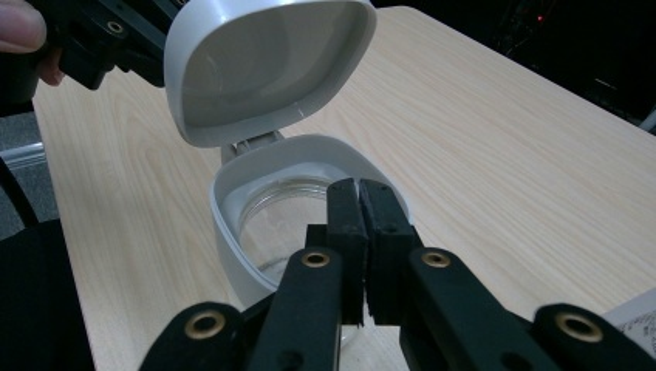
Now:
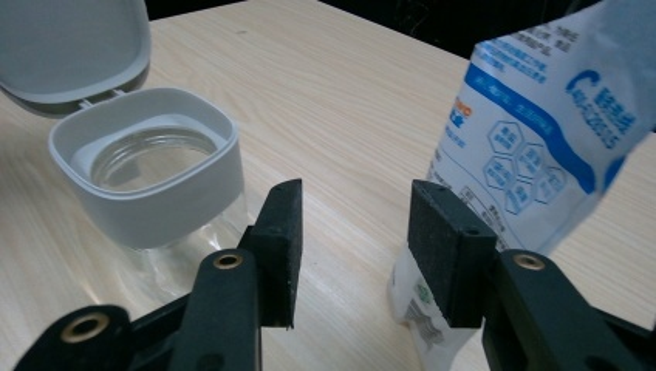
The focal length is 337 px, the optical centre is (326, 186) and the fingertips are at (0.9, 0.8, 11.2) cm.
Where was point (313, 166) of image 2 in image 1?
[432, 221]
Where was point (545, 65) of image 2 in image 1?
out of view
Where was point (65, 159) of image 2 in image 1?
[218, 204]
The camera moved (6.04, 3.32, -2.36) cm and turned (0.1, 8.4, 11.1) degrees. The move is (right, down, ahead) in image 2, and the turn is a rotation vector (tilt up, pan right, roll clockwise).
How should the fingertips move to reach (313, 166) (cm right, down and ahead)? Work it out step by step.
Match in image 1: (432, 221)
Lens distortion: small
Corrected for the turn = (432, 221) rotated by (-0.1, -8.4, -11.1) degrees = (385, 205)
Disparity in x = 385 − 313 = 72 px
Pixels from centre = 385 − 326 = 59 px
Depth = (focal length × move right − pixels from centre × move ahead) / disparity = (337 × 6.04 − 59 × (-2.36)) / 72 = (2035.48 − (-139.24)) / 72 = 2174.72 / 72 = 30.2 cm
Right of the camera = (x − centre x) × depth / focal length = (313 − 326) × 30.2 / 337 = -1.2 cm
Down from the camera = (y − centre y) × depth / focal length = (166 − 186) × 30.2 / 337 = -1.8 cm
From the fingertips = (right, down, depth) − fingertips = (-1.2, -1.8, 30.2) − (0.9, 0.8, 11.2) = (-2.1, -2.6, 19.0) cm
Would closing now pinch that exact spot? no
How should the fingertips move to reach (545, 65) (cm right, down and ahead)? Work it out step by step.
Match in image 1: out of view, so can't triangulate
Depth by eye ≈ 10.9 cm
Right of the camera = (x − centre x) × depth / focal length = (545 − 326) × 10.9 / 337 = 7.1 cm
Down from the camera = (y − centre y) × depth / focal length = (65 − 186) × 10.9 / 337 = -3.9 cm
From the fingertips = (right, down, depth) − fingertips = (7.1, -3.9, 10.9) − (0.9, 0.8, 11.2) = (6.2, -4.7, -0.3) cm
Would closing now pinch that exact spot? no
